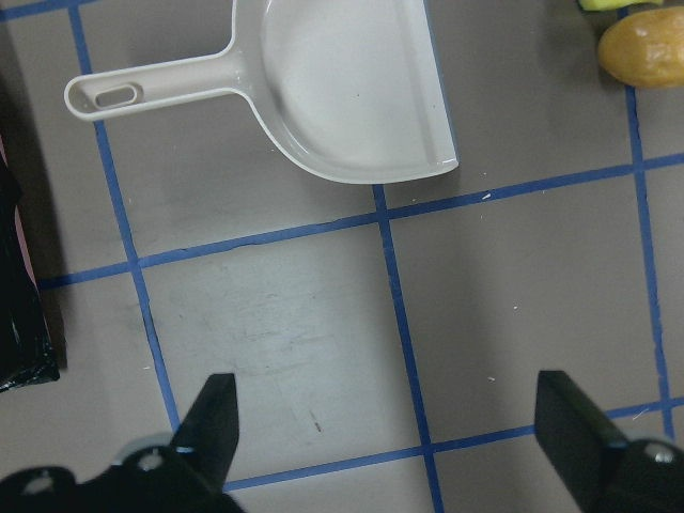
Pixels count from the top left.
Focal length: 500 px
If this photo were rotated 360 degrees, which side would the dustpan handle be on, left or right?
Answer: left
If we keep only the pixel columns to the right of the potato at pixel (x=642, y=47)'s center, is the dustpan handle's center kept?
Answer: no
